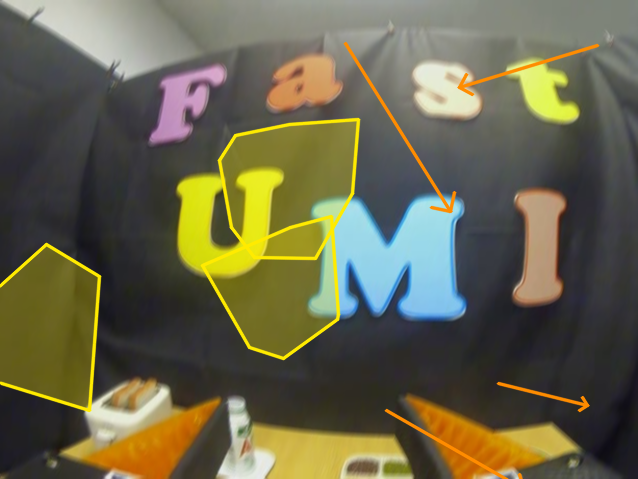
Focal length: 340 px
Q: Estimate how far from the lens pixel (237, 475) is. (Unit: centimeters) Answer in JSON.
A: {"result_cm": 48.6}
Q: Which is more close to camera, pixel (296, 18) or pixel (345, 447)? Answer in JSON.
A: {"result": "pixel (345, 447)"}
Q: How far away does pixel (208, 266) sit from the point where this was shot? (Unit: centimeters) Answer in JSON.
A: {"result_cm": 80.6}
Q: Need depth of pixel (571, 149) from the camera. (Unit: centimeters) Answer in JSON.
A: {"result_cm": 62.9}
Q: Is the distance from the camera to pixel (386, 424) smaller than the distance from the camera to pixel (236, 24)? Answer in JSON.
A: {"result": true}
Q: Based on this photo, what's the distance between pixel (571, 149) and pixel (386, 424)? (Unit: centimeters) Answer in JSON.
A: {"result_cm": 88.0}
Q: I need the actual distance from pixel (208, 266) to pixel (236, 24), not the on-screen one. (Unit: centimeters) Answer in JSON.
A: {"result_cm": 152.3}
